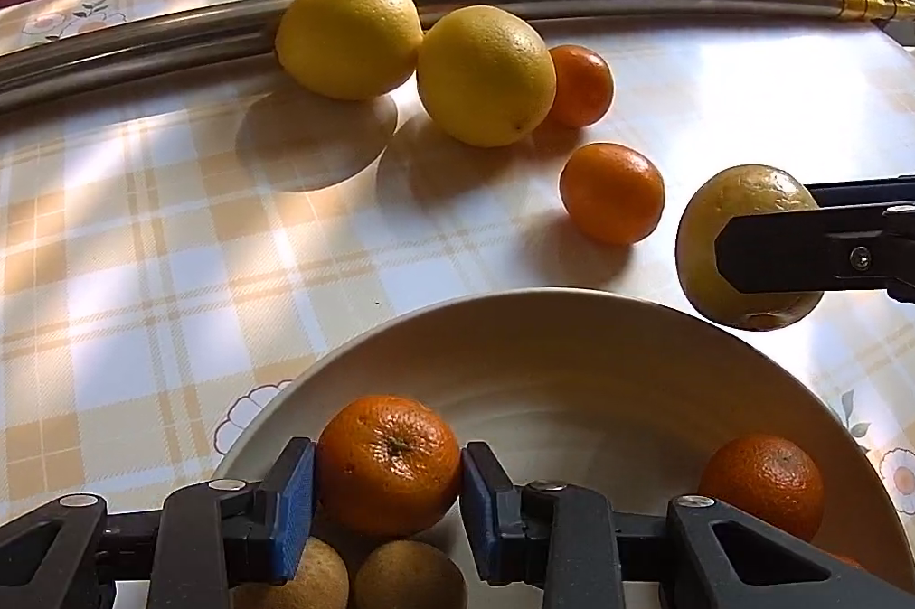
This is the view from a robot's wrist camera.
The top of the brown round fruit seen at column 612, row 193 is 3.0cm above the table.
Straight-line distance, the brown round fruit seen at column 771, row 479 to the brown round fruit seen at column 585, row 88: 17.8cm.
